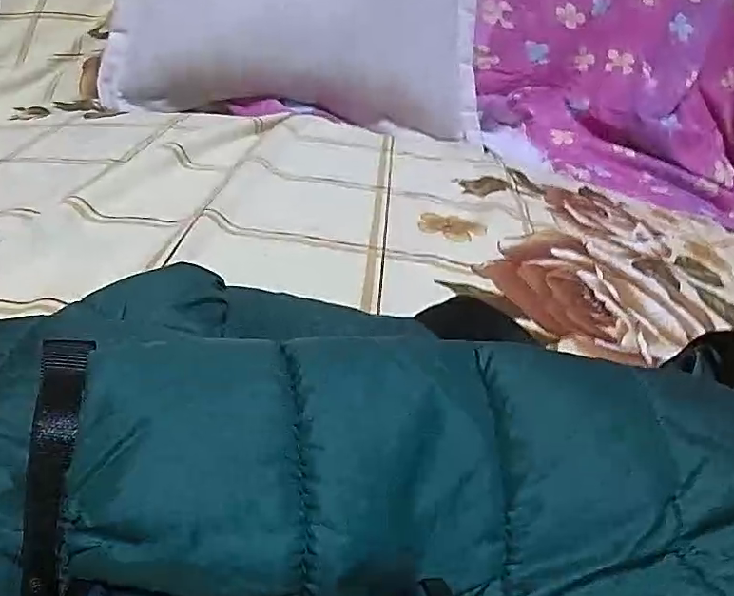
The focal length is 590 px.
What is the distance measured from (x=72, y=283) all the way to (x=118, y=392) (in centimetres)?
18.5

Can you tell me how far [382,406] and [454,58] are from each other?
0.61 metres

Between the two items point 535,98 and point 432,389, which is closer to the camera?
point 432,389

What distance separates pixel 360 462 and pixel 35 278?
0.23m

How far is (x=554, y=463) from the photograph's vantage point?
11.8 centimetres

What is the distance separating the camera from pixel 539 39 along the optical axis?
0.76m

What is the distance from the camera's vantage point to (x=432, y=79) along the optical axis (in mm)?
621

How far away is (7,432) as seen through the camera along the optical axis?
112 mm

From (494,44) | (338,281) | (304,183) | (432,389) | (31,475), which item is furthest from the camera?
(494,44)

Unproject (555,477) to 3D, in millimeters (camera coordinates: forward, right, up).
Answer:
(116, 41, -36)

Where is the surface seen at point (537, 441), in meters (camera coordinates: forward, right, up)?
(0.121, 0.038, -0.029)

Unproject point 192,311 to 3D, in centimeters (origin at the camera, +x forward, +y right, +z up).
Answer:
(18.3, -5.6, -0.3)

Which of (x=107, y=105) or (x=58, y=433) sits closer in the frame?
(x=58, y=433)

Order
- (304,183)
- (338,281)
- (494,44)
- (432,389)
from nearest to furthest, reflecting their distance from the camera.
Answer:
(432,389) → (338,281) → (304,183) → (494,44)

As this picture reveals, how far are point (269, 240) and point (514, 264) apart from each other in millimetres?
148

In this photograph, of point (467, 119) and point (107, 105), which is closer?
point (107, 105)

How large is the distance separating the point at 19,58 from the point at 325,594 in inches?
29.36

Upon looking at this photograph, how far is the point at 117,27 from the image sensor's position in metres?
0.53

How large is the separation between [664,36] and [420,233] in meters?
0.67

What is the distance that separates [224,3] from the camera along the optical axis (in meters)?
0.53

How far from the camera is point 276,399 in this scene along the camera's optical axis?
0.355 feet

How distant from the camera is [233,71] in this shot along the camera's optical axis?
0.56 meters

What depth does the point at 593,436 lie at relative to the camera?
12.5 centimetres
